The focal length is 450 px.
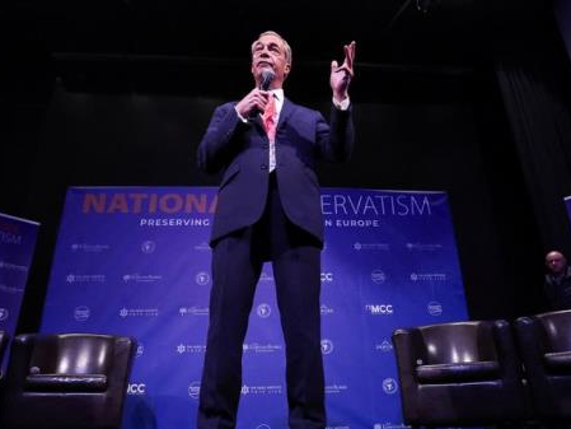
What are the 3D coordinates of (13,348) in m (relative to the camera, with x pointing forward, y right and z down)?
(2.80, -1.73, 0.85)

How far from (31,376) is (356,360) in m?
2.63

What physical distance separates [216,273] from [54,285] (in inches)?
136

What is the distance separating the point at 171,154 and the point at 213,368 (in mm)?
4265

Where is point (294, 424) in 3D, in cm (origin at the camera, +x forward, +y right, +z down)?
(120, 2, 56)

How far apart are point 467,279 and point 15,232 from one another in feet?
15.3

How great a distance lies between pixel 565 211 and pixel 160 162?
4.37m

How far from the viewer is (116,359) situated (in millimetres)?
2843

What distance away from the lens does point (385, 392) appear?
13.3 ft

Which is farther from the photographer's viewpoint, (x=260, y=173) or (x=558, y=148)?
(x=558, y=148)

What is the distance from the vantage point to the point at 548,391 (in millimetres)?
2507

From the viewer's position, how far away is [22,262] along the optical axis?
421cm

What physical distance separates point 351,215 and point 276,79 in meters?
3.21

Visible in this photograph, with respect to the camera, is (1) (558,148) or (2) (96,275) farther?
(1) (558,148)

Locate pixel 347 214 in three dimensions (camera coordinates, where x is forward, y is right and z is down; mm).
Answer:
(4754, 645, -1)

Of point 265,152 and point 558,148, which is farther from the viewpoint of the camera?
point 558,148

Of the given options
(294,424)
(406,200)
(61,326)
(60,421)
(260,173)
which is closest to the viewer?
(294,424)

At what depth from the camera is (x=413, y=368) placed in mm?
2863

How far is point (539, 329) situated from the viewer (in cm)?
270

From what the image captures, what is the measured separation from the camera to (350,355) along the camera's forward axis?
4.13 metres

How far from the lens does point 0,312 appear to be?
3.95 meters

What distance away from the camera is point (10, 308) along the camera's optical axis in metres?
4.02

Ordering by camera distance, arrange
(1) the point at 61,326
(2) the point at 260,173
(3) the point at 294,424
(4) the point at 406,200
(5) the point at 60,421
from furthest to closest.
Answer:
(4) the point at 406,200 > (1) the point at 61,326 > (5) the point at 60,421 > (2) the point at 260,173 > (3) the point at 294,424
